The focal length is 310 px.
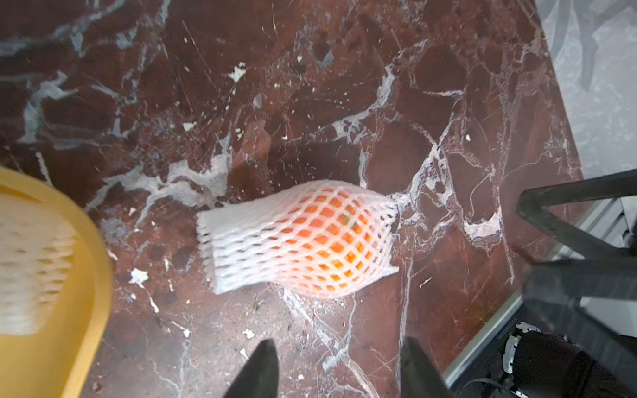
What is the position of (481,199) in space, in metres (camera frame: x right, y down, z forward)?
(0.182, 0.000, 0.335)

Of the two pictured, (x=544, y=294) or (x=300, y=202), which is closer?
(x=544, y=294)

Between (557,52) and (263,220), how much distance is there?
1.722ft

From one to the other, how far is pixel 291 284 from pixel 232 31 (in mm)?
172

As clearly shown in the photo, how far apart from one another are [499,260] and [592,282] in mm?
271

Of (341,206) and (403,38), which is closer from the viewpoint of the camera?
(341,206)

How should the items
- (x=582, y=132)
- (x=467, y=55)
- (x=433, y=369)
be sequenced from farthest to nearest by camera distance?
(x=582, y=132) → (x=467, y=55) → (x=433, y=369)

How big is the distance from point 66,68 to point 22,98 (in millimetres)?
26

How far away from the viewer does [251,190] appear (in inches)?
9.16

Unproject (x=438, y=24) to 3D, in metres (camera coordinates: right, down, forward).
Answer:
(0.126, -0.171, 0.308)

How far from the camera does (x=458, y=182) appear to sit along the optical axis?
32.0cm

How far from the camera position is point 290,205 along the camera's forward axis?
0.197 m

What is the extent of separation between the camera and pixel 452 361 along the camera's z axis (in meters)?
0.317

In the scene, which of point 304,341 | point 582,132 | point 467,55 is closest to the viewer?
point 304,341

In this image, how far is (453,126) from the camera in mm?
318

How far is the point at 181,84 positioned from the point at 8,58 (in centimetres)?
8.5

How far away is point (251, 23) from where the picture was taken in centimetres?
23.0

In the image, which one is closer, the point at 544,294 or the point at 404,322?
the point at 544,294

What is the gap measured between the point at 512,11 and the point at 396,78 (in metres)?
0.211

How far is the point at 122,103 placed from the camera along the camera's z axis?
19.9 centimetres

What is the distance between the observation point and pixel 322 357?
257 mm

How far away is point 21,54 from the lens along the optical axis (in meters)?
0.179

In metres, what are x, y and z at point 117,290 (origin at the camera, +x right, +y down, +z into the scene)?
(-0.121, 0.051, 0.200)
